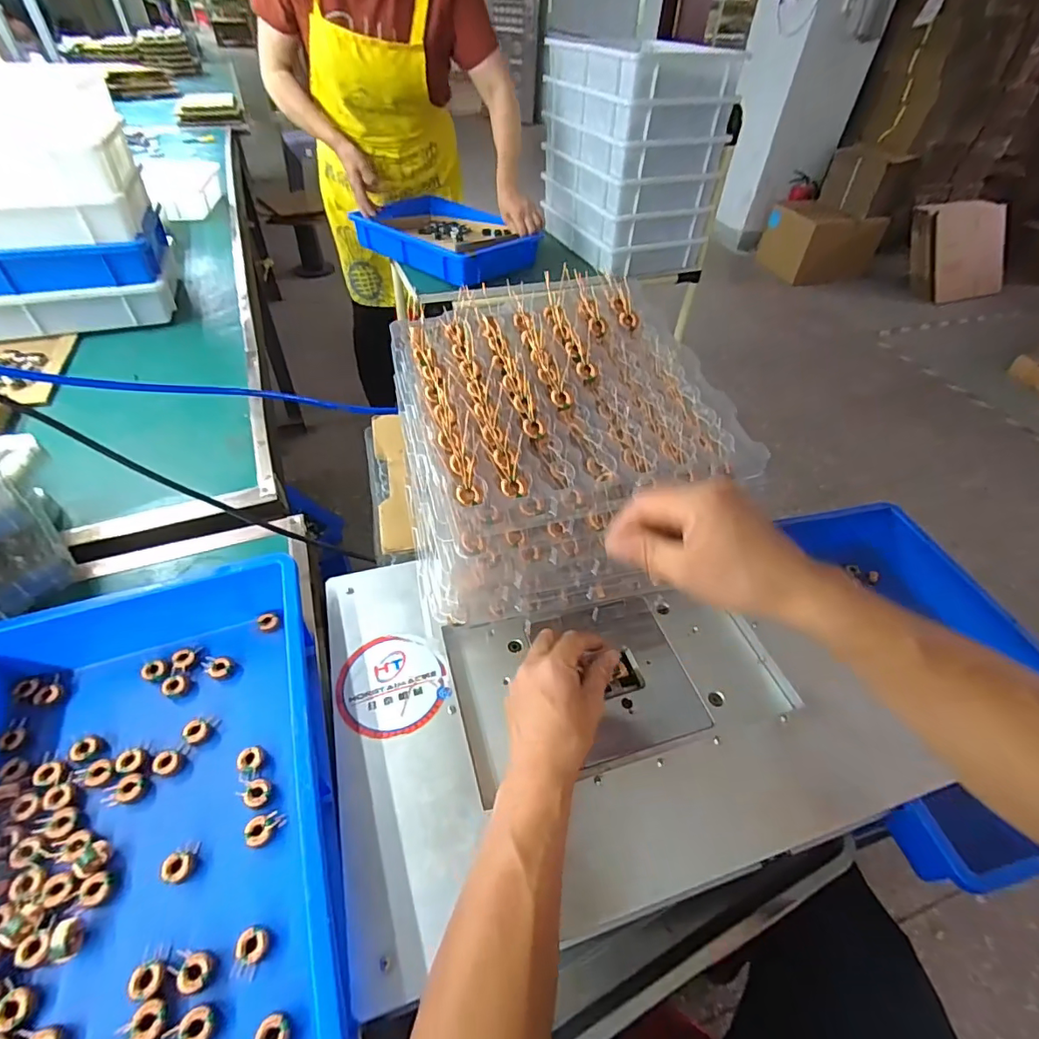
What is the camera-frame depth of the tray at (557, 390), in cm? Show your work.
Edge pixels: (402, 421), (693, 356)
Real size across the view ~ 29.2 cm
Size in the image = sqrt((693 - 402)**2 + (421 - 356)**2) = 298 px
Focal length ~ 510 px
Depth = focal length * real size / size in the image = 510 * 29.2 / 298 = 50.0 cm
